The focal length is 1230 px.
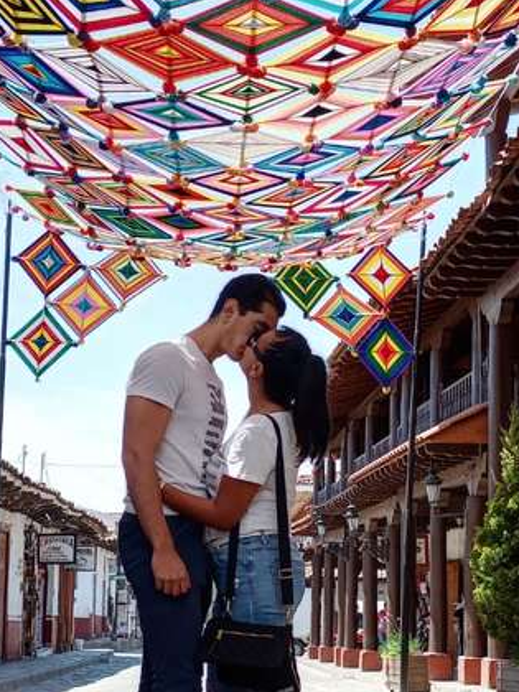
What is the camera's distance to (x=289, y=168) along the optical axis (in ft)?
33.4

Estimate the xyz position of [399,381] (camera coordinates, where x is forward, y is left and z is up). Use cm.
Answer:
(2462, -280, -72)

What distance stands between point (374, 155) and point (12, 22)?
3212 millimetres

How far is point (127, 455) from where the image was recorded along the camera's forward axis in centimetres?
358

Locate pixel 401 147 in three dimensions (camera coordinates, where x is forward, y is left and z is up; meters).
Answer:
(10.16, -1.15, 1.60)

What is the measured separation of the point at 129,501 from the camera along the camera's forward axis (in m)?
3.63

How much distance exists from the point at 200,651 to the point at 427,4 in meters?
5.78

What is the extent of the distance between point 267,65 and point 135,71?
92 centimetres

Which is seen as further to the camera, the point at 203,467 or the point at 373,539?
the point at 373,539

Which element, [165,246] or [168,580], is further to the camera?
[165,246]

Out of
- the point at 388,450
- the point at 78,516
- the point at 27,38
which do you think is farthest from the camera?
the point at 78,516

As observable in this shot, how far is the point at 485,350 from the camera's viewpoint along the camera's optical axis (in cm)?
1971

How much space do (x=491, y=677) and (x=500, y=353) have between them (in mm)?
4132

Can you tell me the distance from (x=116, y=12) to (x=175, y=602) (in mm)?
5495

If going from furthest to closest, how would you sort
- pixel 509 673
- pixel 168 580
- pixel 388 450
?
pixel 388 450 → pixel 509 673 → pixel 168 580

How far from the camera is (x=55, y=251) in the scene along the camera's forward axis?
41.8 feet

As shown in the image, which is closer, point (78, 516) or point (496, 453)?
point (496, 453)

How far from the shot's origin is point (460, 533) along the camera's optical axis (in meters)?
28.1

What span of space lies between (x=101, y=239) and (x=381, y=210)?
2809mm

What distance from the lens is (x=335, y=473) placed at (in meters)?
34.7

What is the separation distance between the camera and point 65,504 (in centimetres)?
2861

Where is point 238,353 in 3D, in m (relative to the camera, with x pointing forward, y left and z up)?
(3.96, 0.07, -0.03)

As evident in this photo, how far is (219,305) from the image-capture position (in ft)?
13.1
